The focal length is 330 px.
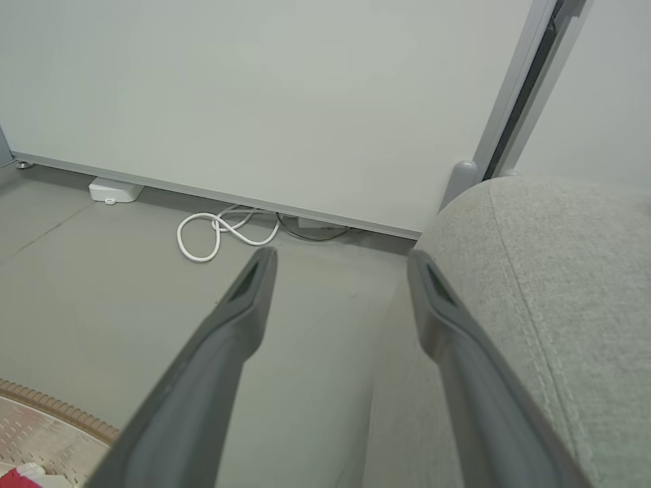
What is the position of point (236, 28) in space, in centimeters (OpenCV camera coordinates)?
(-13.7, -33.0, 50.6)

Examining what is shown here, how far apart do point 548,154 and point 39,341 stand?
82.7 cm

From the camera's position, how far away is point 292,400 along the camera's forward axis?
454mm

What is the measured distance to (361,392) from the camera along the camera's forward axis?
47.2 cm

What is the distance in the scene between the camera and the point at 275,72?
53.3 centimetres

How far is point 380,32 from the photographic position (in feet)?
1.543

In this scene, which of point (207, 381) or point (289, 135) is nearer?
point (207, 381)

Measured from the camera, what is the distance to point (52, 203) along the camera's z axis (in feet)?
2.410

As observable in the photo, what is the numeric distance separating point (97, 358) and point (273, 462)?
0.285m

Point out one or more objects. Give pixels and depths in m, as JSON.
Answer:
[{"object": "seat", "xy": [557, 306], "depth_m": 0.148}]

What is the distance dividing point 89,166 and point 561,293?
2.819 ft

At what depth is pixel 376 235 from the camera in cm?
76.5

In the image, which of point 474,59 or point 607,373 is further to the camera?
point 474,59

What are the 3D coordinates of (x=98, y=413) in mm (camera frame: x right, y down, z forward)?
(-280, 209, 414)

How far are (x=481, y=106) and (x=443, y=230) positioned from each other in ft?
1.115

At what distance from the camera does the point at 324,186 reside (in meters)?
0.638

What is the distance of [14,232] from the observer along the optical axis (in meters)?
0.651

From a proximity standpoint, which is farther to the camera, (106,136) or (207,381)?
(106,136)
